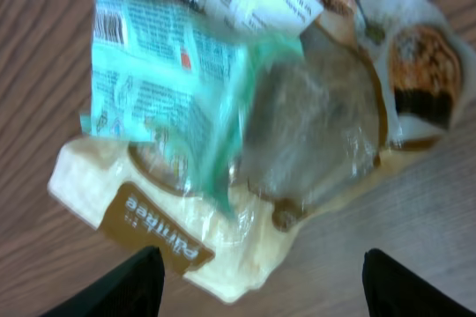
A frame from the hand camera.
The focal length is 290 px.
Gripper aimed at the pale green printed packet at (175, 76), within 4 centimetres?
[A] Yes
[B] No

B

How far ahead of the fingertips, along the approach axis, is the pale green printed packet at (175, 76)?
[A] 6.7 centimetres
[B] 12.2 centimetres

A

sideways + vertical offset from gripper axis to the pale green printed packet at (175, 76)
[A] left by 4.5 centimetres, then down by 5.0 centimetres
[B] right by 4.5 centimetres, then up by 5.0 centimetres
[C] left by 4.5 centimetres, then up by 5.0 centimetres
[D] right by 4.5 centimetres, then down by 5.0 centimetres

C

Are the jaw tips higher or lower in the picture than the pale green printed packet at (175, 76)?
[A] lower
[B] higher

A

